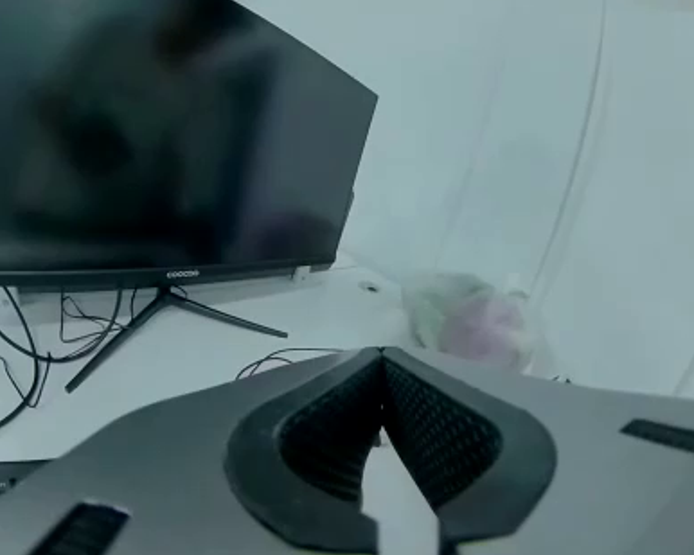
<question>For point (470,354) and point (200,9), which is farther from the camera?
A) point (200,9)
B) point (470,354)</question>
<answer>B) point (470,354)</answer>
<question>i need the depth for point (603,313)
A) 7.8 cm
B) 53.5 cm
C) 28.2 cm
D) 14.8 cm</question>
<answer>B) 53.5 cm</answer>
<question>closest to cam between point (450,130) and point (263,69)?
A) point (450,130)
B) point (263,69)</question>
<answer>B) point (263,69)</answer>
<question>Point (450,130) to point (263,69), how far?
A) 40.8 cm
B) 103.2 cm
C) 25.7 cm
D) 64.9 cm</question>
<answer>D) 64.9 cm</answer>
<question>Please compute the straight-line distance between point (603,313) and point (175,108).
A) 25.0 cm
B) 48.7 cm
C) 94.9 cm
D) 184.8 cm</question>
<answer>C) 94.9 cm</answer>
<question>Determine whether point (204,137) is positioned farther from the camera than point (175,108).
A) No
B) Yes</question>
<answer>B) Yes</answer>
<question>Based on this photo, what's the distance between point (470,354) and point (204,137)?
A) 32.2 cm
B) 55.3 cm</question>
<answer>B) 55.3 cm</answer>
